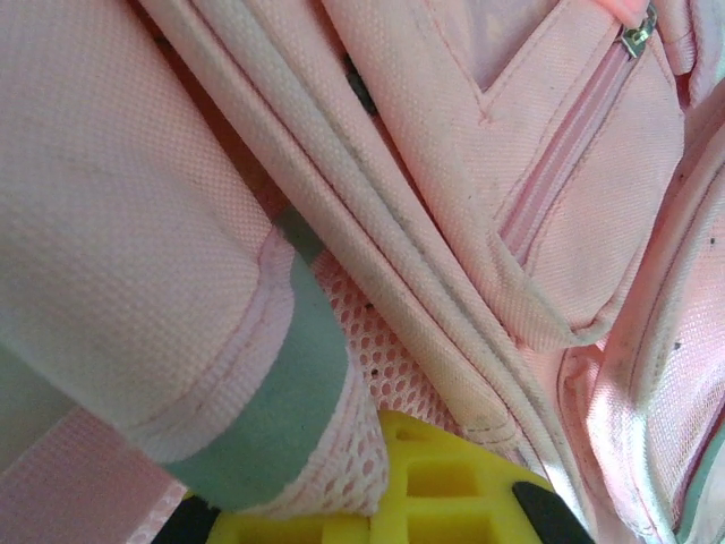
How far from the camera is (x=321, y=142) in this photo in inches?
2.77

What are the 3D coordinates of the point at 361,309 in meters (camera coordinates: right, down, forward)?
(0.000, 0.008, 0.090)

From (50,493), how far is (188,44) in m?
0.077

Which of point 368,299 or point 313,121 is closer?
point 313,121

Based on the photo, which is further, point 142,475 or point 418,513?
point 142,475

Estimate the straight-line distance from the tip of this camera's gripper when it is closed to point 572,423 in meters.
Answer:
0.070

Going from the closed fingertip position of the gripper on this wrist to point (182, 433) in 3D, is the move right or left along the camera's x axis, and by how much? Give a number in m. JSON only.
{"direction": "left", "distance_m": 0.024}

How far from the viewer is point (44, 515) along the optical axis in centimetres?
7.6

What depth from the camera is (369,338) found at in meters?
0.091

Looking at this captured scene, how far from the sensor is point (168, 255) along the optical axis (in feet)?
0.172

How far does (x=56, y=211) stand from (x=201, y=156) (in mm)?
21

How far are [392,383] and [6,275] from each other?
68 millimetres

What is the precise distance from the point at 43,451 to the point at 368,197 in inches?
2.78

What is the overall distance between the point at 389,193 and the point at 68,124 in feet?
0.153

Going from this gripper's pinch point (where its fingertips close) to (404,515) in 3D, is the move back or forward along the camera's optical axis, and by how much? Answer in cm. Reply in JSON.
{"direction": "back", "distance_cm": 3.6}

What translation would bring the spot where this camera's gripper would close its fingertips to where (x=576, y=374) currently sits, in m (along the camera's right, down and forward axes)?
(0.060, -0.004, 0.036)

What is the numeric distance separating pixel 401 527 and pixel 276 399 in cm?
2.2

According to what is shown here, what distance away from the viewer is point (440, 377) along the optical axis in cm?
9.2

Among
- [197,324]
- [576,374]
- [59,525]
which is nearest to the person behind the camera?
[197,324]

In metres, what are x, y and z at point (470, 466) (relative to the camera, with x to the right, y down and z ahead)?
(0.017, 0.031, 0.069)

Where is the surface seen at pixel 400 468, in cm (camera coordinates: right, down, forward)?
(0.6, 3.1, 7.0)

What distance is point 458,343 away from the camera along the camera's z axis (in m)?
0.090

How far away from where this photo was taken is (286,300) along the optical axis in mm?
61

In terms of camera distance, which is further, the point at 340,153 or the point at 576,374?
the point at 576,374

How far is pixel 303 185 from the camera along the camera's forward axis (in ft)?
0.236

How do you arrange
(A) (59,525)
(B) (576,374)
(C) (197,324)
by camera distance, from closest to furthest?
(C) (197,324), (A) (59,525), (B) (576,374)

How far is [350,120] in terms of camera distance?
72mm
